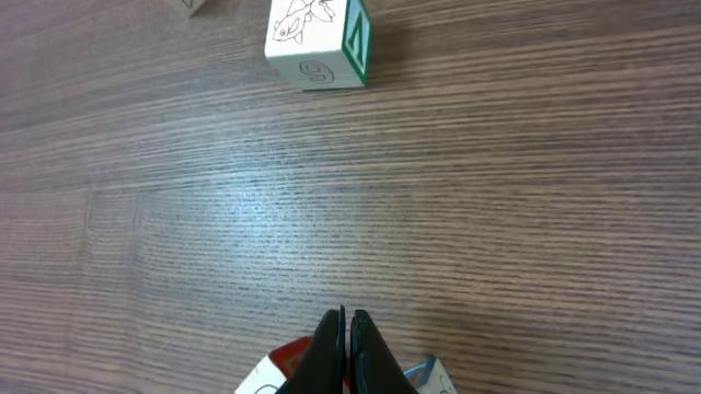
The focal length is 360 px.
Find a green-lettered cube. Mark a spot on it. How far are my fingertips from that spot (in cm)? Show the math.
Where the fingertips would meet: at (346, 326), depth ~ 9.5 cm
Green-lettered cube: at (319, 45), depth ~ 12.1 cm
Ahead = object depth - fingertip depth = 12.1 - 9.5 = 2.6 cm
Right of the fingertips ~ -0.9 cm
Down from the fingertips ~ -8.7 cm
Distance = sqrt(ahead**2 + right**2 + down**2) = sqrt(2.6**2 + (-0.9)**2 + (-8.7)**2) = 9.1 cm
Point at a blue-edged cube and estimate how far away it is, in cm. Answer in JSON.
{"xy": [433, 377], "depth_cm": 10.5}
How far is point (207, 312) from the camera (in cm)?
15.4
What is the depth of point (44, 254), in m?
0.195
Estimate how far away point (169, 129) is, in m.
0.179
